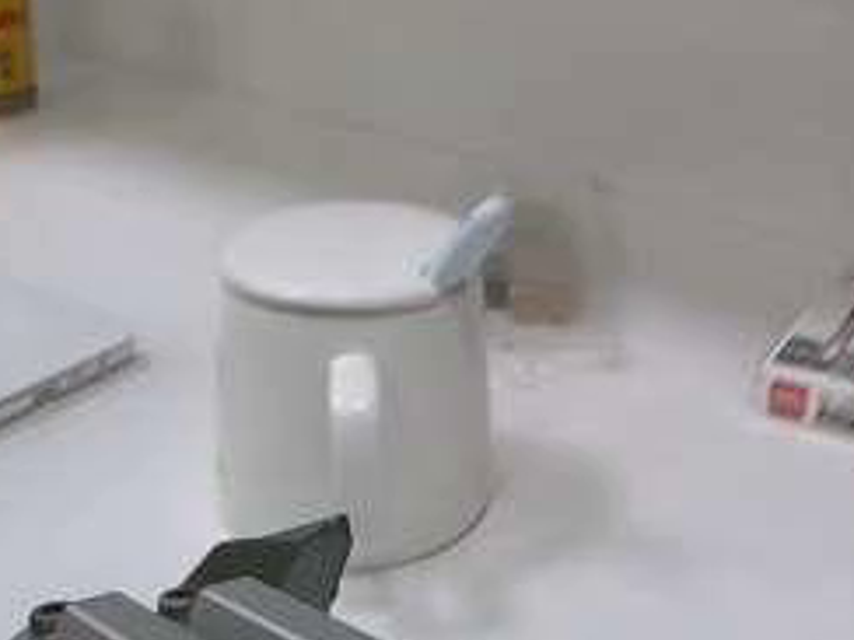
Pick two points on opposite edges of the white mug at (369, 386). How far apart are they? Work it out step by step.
True size ≈ 8.3 cm
Endpoints: (218, 386), (484, 386)
Size in the image = 484 - 218 = 266 px
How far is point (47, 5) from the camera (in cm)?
94.8
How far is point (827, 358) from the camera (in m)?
0.55
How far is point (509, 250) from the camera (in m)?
0.64
